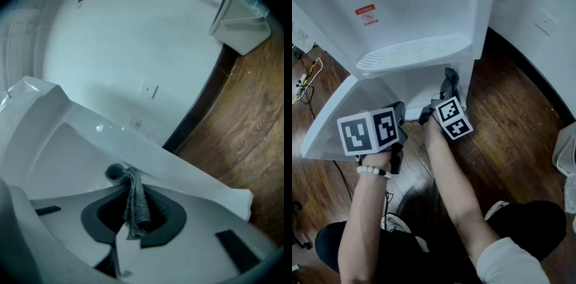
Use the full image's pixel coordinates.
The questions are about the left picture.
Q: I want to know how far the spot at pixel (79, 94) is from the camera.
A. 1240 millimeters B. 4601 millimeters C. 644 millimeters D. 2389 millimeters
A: C
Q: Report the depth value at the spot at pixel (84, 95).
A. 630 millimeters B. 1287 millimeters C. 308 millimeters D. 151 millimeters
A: A
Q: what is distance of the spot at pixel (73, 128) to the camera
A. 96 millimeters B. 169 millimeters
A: A
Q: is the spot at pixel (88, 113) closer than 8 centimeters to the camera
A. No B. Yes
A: A
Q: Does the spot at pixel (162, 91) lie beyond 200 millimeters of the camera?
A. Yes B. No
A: A
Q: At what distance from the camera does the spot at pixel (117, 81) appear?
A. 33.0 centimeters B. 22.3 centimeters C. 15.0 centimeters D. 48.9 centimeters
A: D
